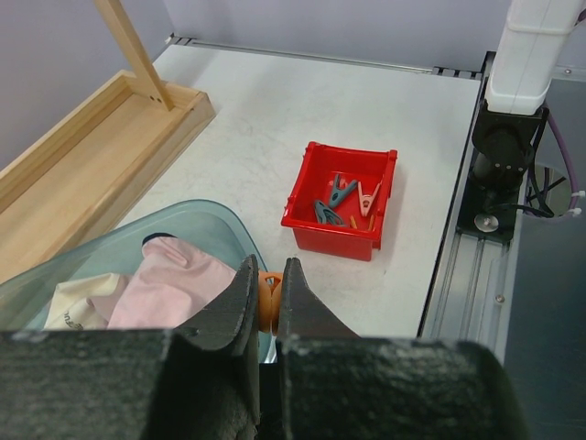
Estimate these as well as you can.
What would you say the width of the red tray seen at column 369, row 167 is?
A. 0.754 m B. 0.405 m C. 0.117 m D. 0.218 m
C.
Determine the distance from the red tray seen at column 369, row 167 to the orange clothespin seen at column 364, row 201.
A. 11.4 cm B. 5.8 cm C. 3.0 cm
B.
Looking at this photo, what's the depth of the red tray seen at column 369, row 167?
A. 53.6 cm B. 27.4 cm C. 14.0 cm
A.
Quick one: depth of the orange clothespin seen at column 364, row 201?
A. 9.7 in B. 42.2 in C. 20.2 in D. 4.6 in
C.
